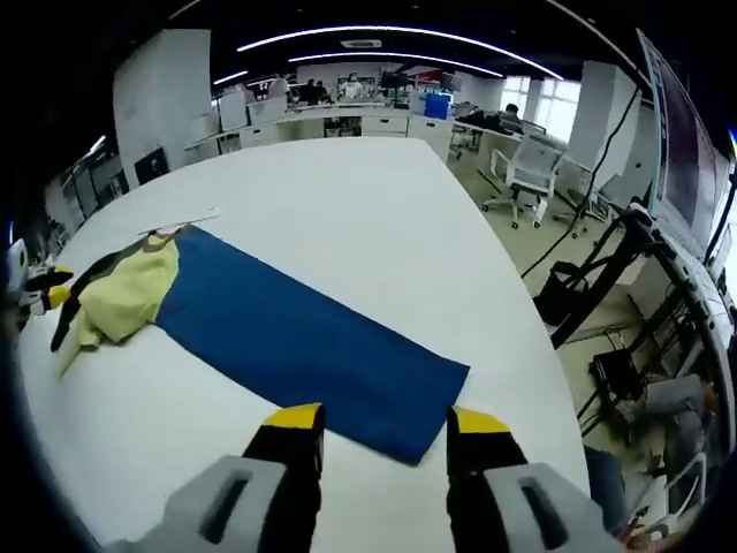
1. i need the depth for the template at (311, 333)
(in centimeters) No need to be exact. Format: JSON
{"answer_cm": 20}
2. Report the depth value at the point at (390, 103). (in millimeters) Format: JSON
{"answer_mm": 4088}
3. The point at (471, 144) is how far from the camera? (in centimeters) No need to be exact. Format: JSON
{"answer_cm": 396}
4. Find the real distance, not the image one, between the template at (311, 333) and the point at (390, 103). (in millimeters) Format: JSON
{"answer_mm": 5777}
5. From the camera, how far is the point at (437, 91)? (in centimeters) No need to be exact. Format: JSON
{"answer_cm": 369}
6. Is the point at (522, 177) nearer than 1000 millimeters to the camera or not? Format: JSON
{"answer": false}
